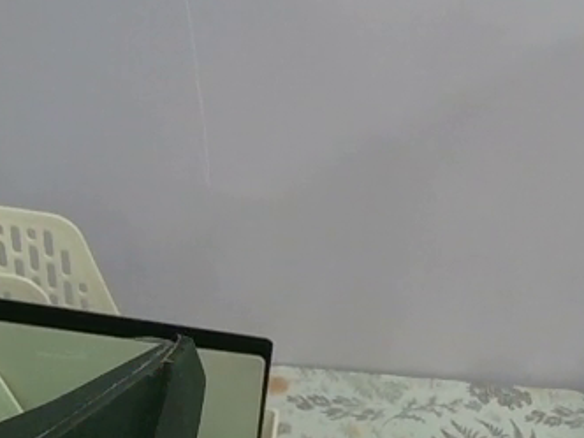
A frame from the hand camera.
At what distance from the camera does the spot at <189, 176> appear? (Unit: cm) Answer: Close to 76.0 centimeters.
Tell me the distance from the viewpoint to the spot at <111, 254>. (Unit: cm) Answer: I'd estimate 81.3 centimeters.
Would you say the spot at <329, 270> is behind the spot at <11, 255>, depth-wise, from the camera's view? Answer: yes
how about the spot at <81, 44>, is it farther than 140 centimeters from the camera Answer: no
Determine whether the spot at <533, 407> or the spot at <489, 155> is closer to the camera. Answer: The nearer one is the spot at <489, 155>.
